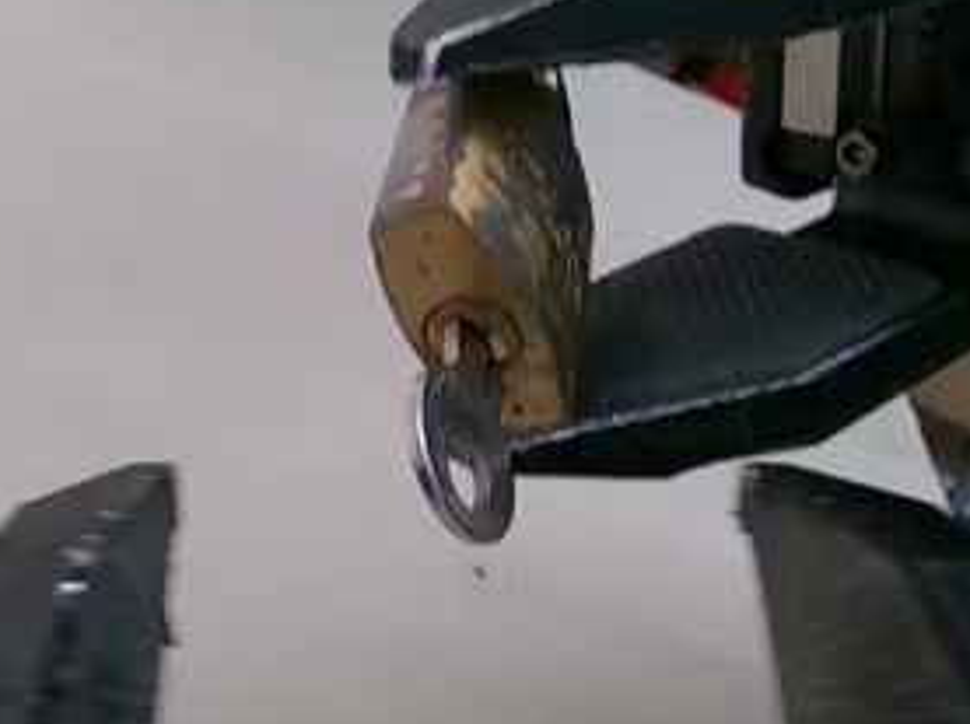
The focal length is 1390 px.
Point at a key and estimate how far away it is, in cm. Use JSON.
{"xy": [456, 438], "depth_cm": 10.0}
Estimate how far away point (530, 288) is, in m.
0.100
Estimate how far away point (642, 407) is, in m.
0.111
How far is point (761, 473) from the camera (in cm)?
11.3
